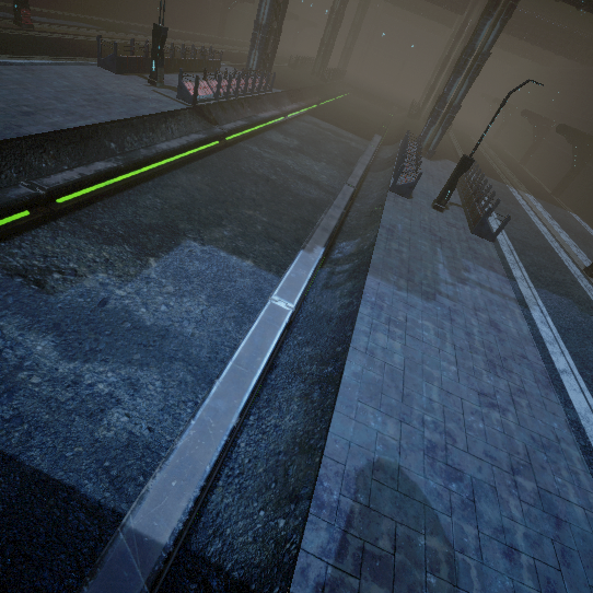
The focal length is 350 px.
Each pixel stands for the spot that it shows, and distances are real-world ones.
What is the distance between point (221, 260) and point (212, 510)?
20.7 ft

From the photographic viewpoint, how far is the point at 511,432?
22.4ft

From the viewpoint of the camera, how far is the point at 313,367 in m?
7.38

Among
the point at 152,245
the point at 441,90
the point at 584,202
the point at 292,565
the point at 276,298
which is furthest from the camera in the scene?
the point at 441,90

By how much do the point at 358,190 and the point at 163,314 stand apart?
44.2 feet

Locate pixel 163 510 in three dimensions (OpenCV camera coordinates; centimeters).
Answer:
(-165, 263, 434)

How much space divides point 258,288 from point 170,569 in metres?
6.20

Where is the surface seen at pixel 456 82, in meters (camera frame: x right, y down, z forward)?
(10.13, -13.57, 22.10)

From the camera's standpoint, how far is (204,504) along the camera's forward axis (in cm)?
515

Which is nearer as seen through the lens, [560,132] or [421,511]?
[421,511]

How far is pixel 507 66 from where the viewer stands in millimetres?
65210

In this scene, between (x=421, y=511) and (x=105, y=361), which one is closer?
(x=421, y=511)

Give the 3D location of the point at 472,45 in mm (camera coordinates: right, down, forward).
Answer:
(10534, -15117, 20955)

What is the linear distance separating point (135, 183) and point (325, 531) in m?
11.2

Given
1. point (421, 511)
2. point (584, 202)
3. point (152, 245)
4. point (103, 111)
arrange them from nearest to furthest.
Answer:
point (421, 511), point (152, 245), point (103, 111), point (584, 202)

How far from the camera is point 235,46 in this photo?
39.5 meters

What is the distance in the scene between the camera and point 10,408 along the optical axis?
5.29 metres

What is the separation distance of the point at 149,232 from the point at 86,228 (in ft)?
4.94

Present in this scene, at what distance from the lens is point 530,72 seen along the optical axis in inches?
2098

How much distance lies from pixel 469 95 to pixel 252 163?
72300mm

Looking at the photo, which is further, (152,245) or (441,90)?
(441,90)

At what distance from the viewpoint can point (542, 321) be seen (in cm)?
1098

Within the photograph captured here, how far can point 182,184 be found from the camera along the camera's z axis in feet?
41.1
